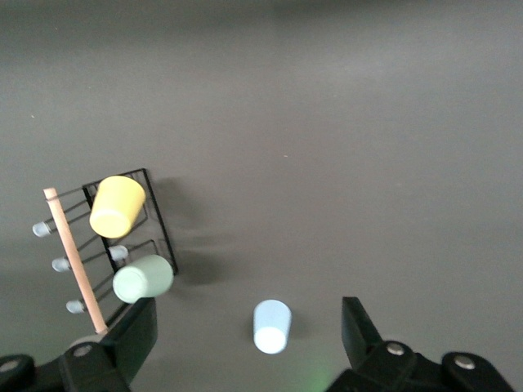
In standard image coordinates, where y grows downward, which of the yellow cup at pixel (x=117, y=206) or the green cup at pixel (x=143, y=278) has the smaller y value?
The yellow cup.
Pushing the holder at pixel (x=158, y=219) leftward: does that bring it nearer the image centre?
No.
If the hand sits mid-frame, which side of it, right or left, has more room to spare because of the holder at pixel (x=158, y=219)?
Right.
